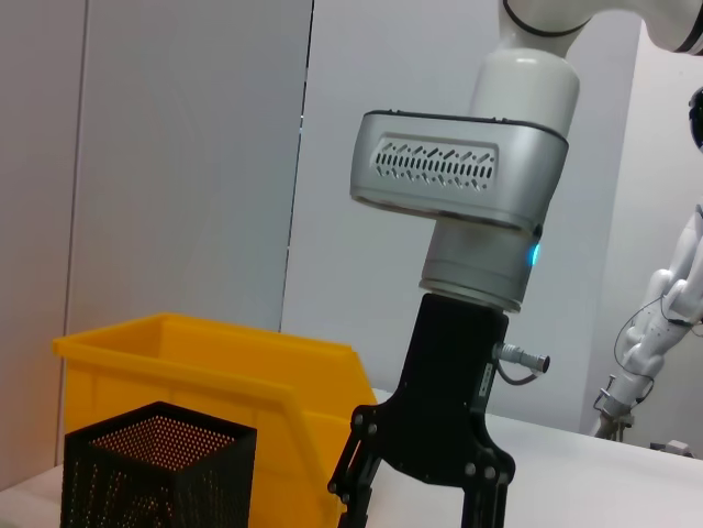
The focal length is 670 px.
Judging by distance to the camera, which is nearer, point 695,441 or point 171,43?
point 171,43

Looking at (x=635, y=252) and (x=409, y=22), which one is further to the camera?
(x=635, y=252)

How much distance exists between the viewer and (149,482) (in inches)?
12.61

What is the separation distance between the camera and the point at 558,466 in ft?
2.186

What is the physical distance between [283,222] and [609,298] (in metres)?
1.817

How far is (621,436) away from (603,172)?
1.441 metres

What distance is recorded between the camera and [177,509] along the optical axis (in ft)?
1.047

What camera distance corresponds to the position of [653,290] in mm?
2003

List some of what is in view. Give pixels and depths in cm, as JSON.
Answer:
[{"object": "pen holder", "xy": [155, 468], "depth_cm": 31.9}, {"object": "trash can", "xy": [220, 374], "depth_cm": 43.7}]

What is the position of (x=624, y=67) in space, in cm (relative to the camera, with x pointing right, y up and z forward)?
(32.4, 23.1, 78.3)

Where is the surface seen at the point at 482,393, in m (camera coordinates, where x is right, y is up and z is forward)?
(0.067, -0.061, 0.325)

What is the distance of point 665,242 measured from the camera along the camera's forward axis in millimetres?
2323

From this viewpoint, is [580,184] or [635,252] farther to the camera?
[635,252]

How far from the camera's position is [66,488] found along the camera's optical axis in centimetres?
34.2

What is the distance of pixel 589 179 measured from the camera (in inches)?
31.59

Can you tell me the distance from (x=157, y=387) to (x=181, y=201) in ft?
0.825

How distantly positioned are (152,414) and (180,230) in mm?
297

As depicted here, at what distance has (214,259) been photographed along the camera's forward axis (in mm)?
732
